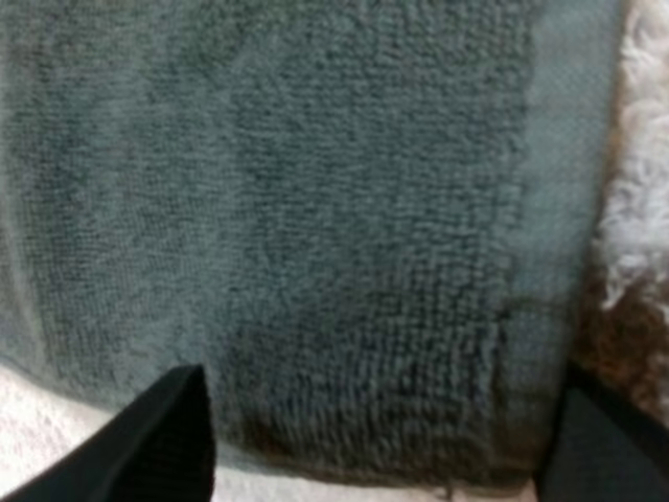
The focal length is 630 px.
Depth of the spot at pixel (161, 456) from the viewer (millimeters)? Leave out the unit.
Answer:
90
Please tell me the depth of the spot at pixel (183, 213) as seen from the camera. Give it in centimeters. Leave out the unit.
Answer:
13.9
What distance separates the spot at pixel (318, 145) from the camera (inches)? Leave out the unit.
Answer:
4.7
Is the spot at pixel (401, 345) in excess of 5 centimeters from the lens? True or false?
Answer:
true
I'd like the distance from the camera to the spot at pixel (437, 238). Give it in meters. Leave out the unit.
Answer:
0.106
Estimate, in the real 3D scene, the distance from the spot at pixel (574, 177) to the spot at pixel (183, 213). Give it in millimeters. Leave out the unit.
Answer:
81
